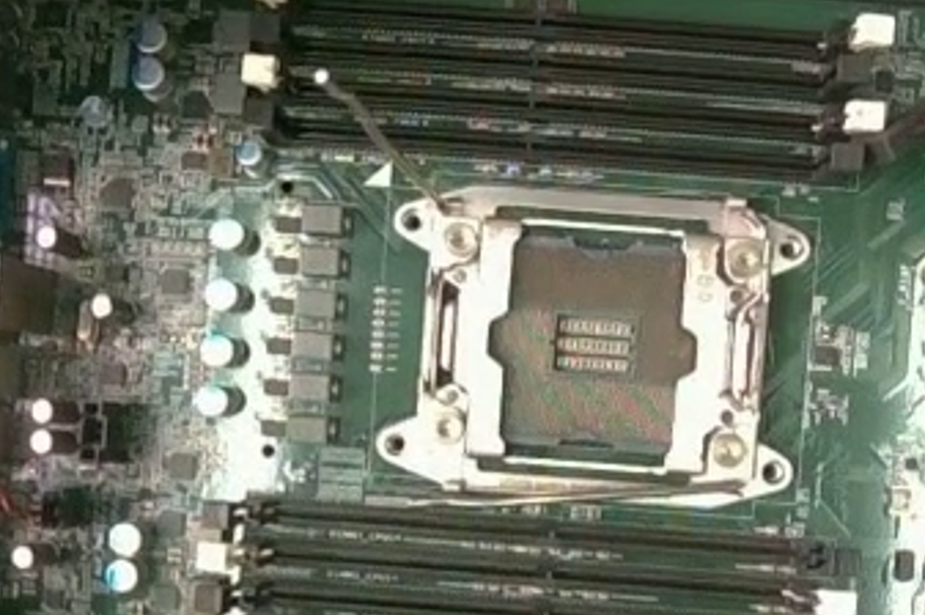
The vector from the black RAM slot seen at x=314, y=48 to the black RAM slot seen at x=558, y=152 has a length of 7 cm.
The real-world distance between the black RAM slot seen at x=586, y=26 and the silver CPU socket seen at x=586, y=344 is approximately 8 cm.
